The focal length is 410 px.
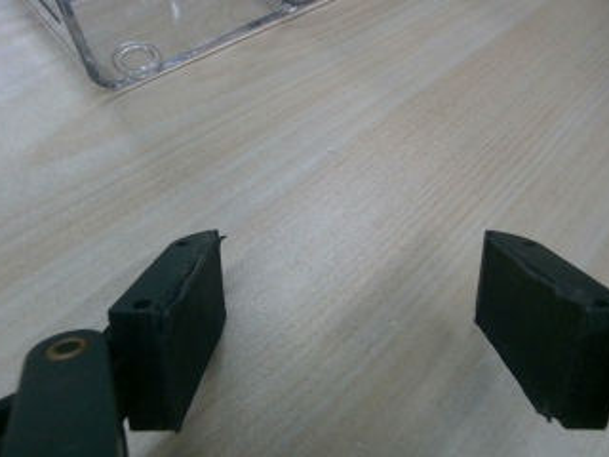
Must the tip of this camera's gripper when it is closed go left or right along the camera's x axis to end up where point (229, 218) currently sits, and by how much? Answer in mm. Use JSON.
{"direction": "left", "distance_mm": 37}

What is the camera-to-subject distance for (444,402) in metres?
0.111

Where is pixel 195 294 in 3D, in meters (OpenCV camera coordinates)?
(-0.020, 0.012, 0.078)

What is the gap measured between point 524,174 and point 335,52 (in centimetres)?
9.1

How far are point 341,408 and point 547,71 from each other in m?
0.174

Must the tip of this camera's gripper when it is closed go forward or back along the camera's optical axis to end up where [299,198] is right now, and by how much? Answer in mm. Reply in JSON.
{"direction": "forward", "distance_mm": 24}

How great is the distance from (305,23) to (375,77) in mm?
41

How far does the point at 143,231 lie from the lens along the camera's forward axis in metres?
0.125

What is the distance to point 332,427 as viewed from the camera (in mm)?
105

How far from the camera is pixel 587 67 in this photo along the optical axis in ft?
0.618

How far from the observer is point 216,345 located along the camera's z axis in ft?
0.369

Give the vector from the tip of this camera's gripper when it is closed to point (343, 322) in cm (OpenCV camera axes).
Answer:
(-0.3, 2.0, 0.6)

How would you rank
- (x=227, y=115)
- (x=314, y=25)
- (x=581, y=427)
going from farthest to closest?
(x=314, y=25) → (x=227, y=115) → (x=581, y=427)

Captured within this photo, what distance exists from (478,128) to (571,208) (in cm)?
4.6

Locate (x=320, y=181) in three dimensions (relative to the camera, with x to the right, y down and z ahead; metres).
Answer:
(0.006, -0.016, 0.141)

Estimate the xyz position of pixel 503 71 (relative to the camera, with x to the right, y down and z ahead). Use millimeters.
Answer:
(89, -70, 180)

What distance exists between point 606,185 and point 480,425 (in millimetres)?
109

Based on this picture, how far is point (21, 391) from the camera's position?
0.182 ft

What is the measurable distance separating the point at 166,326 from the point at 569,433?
0.354 feet

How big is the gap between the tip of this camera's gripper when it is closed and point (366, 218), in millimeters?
27

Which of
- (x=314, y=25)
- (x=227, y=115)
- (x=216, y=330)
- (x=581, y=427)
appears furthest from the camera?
(x=314, y=25)

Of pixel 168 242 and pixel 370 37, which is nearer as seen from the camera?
pixel 168 242

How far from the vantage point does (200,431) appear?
0.336ft

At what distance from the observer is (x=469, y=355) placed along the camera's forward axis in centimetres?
11.8

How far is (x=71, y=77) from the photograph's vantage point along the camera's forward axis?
0.496ft

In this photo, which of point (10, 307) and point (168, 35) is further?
point (168, 35)

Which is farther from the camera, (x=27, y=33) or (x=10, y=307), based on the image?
(x=27, y=33)
